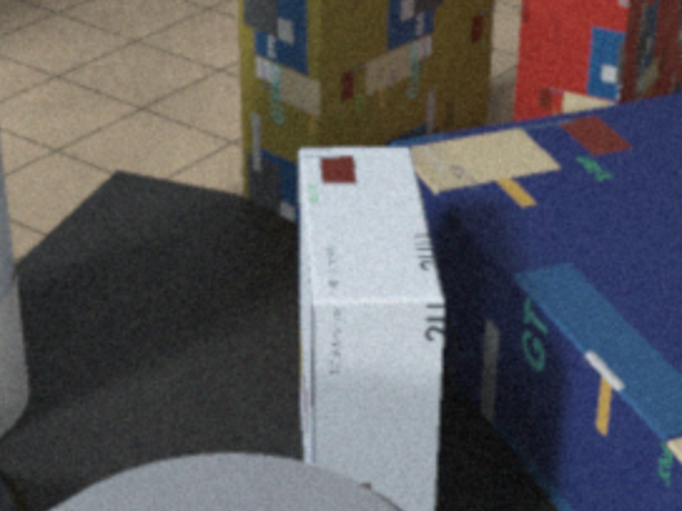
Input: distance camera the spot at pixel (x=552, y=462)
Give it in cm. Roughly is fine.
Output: ~44 centimeters
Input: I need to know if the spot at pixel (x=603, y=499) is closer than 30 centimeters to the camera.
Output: No
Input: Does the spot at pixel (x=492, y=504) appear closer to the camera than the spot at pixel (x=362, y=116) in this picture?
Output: Yes
